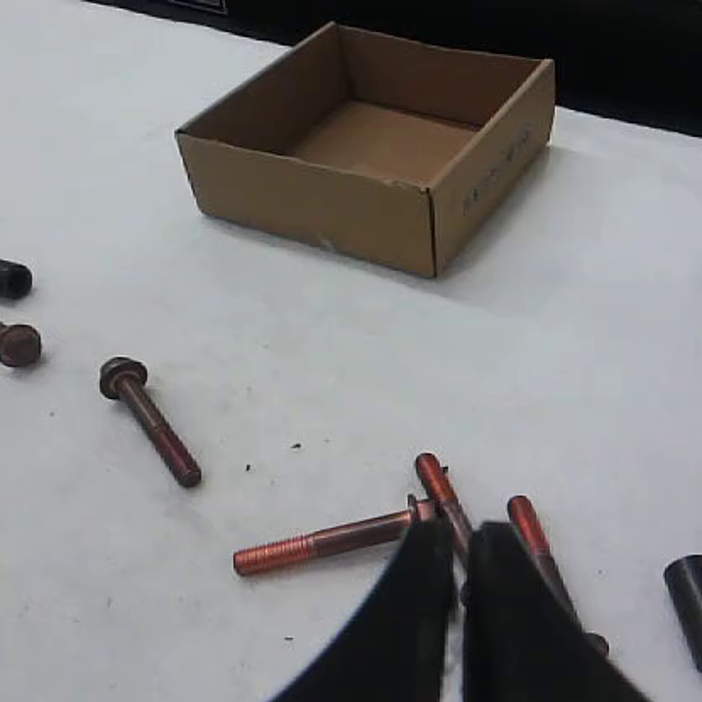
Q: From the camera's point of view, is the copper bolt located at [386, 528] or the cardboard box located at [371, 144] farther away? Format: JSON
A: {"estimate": "cardboard box"}
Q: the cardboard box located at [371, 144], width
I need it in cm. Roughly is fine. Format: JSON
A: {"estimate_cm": 18}
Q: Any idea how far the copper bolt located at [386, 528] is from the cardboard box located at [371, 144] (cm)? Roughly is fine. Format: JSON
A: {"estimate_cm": 29}
